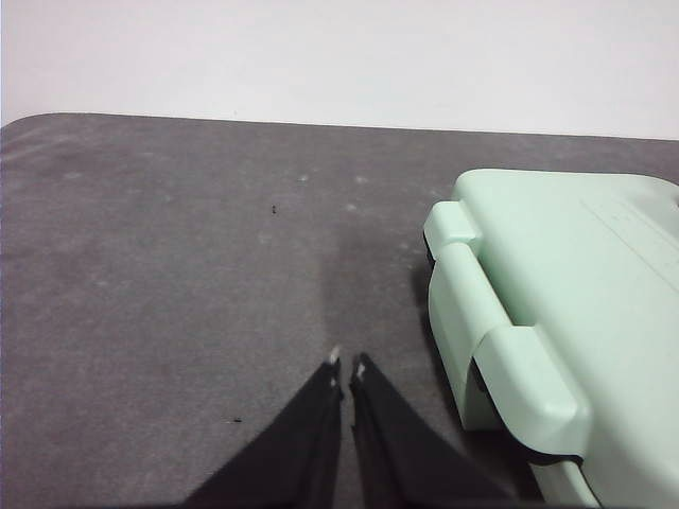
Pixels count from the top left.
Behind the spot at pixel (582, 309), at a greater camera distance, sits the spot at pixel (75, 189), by 10 inches.
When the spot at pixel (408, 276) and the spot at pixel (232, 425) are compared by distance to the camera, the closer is the spot at pixel (232, 425).
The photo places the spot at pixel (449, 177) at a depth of 22 inches.
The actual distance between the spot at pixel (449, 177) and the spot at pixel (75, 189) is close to 15 inches.
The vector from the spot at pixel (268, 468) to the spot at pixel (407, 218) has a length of 16 inches.
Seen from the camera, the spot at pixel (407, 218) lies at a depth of 18 inches.
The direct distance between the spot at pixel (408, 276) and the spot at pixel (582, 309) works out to 7 inches.
